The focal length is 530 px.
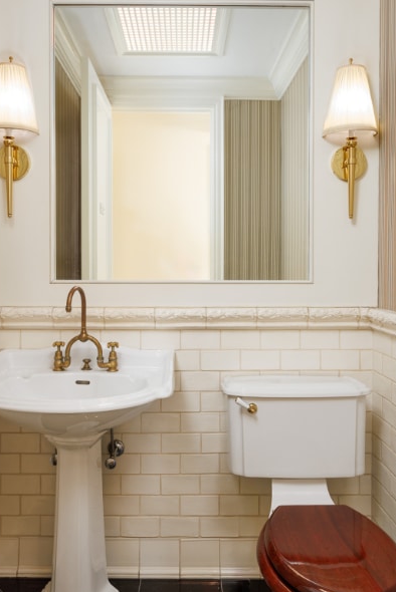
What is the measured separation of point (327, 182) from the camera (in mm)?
1920

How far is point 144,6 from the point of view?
1.87m

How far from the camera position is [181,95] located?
1882mm

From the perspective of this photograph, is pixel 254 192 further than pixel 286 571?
Yes

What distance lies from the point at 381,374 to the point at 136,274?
3.07 feet

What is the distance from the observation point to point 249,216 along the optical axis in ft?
6.30

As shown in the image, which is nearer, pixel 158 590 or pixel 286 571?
pixel 286 571

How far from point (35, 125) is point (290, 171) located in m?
0.92

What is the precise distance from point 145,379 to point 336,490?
85 cm

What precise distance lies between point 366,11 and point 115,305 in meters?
1.38

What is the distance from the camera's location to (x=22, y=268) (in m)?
1.92

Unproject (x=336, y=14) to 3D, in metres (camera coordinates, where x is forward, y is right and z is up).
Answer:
(1.88, 0.49, 1.00)

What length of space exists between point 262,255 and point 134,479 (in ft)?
3.09

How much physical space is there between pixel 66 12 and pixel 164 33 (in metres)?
0.36

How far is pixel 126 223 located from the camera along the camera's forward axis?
6.25 feet

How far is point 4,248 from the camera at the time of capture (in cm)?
191

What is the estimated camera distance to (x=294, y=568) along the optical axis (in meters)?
1.22

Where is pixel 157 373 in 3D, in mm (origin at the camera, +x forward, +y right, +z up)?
(1796, -137, -260)

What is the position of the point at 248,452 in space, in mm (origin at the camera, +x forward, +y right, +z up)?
(1737, 163, -503)

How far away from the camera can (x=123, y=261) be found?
1.92m
